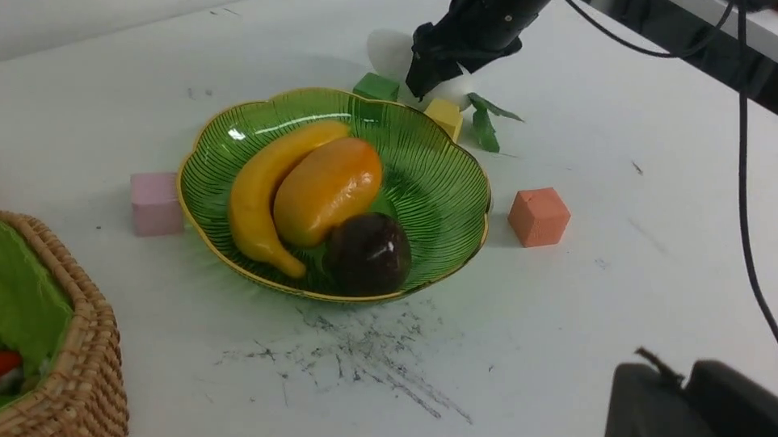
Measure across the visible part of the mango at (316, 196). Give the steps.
Actual size ≈ 9.8 cm
Endpoints: (275, 226), (376, 154)
Apparent size = √((376 - 275)² + (226 - 154)²) = 124 px
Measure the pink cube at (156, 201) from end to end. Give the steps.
Actual size ≈ 4.7 cm
Endpoints: (154, 173), (159, 235)
Apparent size = √((159 - 154)² + (235 - 173)²) = 62 px
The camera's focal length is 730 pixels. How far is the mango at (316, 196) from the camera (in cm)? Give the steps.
Depth = focal length × actual size / apparent size = 730 × 9.8 / 124 = 57.7 cm
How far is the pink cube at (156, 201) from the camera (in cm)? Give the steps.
Depth = focal length × actual size / apparent size = 730 × 4.7 / 62 = 55.3 cm
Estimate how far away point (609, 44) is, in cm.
89.9
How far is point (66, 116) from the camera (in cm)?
65.1
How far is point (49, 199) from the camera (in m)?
0.57
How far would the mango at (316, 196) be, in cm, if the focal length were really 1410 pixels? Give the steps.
Depth = focal length × actual size / apparent size = 1410 × 9.8 / 124 = 111.4 cm
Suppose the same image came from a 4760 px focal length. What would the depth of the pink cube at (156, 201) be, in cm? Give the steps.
Depth = focal length × actual size / apparent size = 4760 × 4.7 / 62 = 360.8 cm
